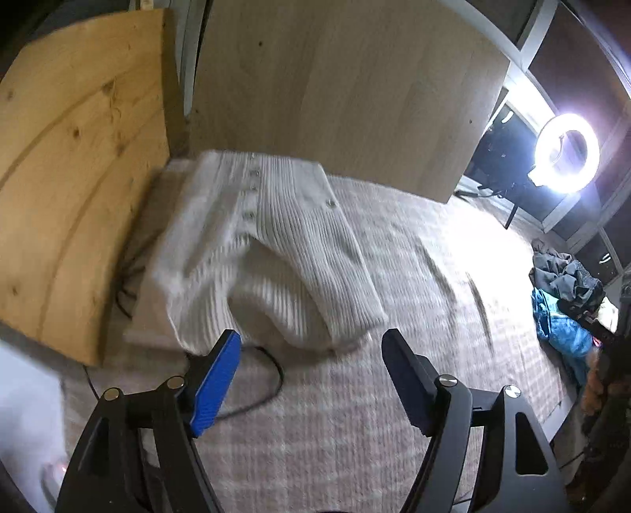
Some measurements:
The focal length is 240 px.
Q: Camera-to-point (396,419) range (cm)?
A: 21.1
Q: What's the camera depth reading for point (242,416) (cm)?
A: 18.0
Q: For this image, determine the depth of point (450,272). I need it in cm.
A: 38.6
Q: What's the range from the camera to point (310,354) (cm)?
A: 22.9
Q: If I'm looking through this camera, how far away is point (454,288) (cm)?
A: 36.4
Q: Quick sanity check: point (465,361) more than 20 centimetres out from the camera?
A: Yep.
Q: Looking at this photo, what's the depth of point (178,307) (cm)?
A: 17.6
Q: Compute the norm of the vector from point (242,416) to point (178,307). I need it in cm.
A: 11.1
